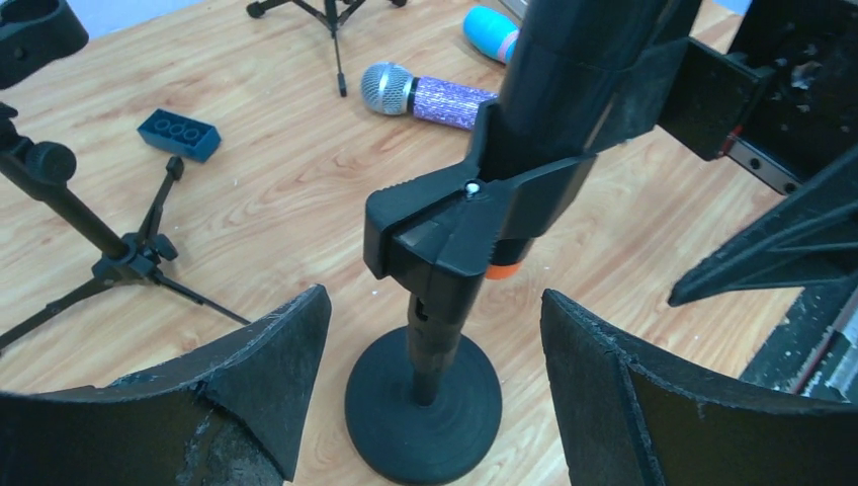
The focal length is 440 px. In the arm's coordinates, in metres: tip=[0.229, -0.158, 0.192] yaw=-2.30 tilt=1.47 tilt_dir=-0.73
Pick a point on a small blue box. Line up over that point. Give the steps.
Small blue box: at (180, 136)
Spot straight below the gripper: (432, 298)
Gap right in the picture ≈ -0.235 m
Gap up in the picture ≈ 0.241 m
Picture right, in the arm's axes = (cos(yaw), sin(yaw)) = (cos(-2.30), sin(-2.30)) = (-0.666, -0.746)
Picture up, in the arm's axes = (-sin(yaw), cos(yaw)) = (0.746, -0.666)
Move = gap right × picture right + gap up × picture up = -0.235 × (-0.666, -0.746) + 0.241 × (0.746, -0.666) = (0.336, 0.015) m
Goal = tip + move = (0.229, -0.158) + (0.336, 0.015) = (0.565, -0.143) m
Length of the move = √(0.336² + 0.015²) = 0.336 m
Lined up before the move (within 0.02 m)? 0.336 ≥ 0.02, so no
